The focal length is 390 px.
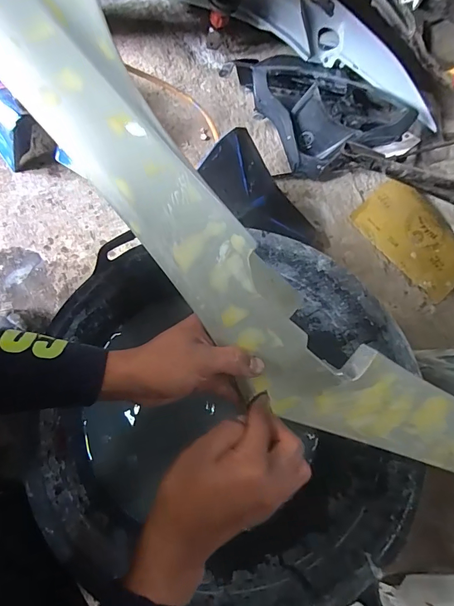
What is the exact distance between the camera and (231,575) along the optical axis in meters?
0.464

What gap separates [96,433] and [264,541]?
26.8cm

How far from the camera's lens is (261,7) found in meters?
0.790

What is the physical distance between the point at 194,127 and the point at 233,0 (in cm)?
21.1

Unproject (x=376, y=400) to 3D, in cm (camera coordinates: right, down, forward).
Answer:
(13.6, 9.8, 40.9)

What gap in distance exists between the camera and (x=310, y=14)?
77.6cm

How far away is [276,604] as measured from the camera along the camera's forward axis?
41.5cm

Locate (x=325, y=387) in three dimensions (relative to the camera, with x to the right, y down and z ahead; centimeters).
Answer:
(8.1, 7.8, 37.0)

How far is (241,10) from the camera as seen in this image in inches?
31.08

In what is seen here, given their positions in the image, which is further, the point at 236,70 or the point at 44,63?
the point at 236,70

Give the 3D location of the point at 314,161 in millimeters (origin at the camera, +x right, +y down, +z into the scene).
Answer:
(145, -257, 777)

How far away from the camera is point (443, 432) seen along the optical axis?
45.4 cm

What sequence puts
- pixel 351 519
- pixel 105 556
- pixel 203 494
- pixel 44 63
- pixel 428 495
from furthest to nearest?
pixel 428 495, pixel 351 519, pixel 105 556, pixel 203 494, pixel 44 63

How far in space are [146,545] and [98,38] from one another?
34.2 centimetres

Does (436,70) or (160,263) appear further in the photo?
(436,70)

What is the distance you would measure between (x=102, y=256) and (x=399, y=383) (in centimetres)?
35.3

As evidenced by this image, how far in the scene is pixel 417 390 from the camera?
42.4 cm

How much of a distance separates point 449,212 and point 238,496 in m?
0.767

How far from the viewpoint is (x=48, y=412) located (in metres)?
0.453

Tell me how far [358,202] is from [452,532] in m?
0.595

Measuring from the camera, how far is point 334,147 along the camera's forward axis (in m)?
0.789

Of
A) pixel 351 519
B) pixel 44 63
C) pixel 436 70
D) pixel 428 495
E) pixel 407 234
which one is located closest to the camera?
pixel 44 63

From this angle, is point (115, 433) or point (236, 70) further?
point (236, 70)
